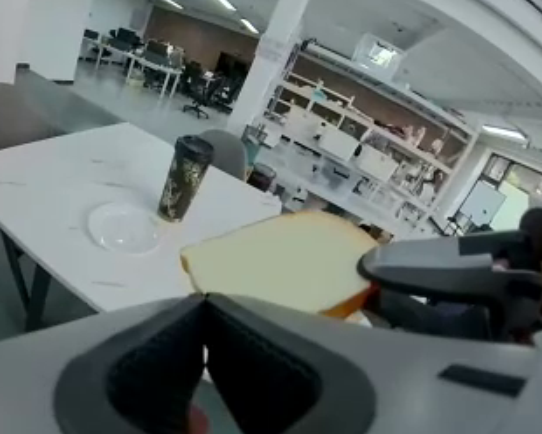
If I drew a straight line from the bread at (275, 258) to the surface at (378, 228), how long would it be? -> ~3.20m
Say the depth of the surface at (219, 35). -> ~4.34m
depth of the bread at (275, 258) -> ~0.18m
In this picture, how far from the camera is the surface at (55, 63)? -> ~2.98m
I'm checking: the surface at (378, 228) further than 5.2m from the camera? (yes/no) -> no
